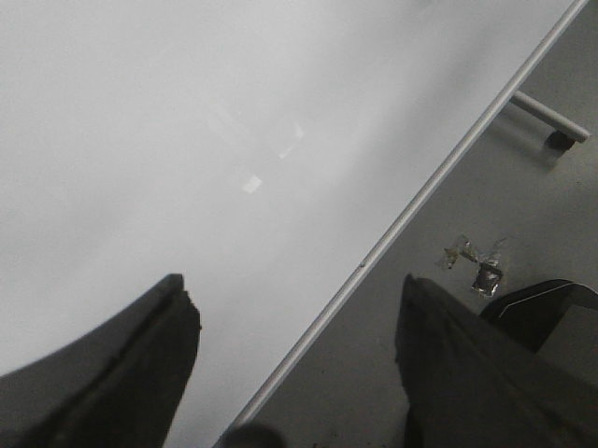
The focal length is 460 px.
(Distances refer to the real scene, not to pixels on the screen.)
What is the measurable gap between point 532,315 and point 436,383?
939 millimetres

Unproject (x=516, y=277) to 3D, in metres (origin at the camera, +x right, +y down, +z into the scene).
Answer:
(0.499, 0.171, 1.063)

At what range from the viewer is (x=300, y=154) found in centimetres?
34.4

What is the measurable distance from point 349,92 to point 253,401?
0.275 m

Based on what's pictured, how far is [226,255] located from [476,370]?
0.875 feet

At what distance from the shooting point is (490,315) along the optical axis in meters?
0.986

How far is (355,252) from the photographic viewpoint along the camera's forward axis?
418 millimetres

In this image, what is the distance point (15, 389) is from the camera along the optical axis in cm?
6.7

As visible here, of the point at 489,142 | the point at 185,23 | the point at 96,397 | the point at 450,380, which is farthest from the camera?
the point at 489,142

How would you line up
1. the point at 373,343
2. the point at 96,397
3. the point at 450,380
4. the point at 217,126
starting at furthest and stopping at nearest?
the point at 373,343
the point at 217,126
the point at 450,380
the point at 96,397

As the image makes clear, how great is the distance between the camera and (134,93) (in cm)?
25.9

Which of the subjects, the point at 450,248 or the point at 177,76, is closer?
the point at 177,76

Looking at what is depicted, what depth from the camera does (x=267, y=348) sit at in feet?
1.288

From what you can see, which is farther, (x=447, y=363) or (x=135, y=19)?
(x=135, y=19)

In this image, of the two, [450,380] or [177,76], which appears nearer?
[450,380]

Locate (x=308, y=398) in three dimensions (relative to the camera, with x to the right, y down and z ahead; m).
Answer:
(0.020, 0.441, 1.043)

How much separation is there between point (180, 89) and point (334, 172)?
0.145 m

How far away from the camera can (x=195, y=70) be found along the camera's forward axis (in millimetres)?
276

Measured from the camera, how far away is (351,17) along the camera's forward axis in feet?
1.082

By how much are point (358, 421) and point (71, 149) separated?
37.53 inches

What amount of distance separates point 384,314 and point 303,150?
32.09 inches

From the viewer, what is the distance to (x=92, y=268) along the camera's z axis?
0.279m

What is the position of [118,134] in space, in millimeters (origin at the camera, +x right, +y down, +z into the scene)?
(-103, -39, 262)
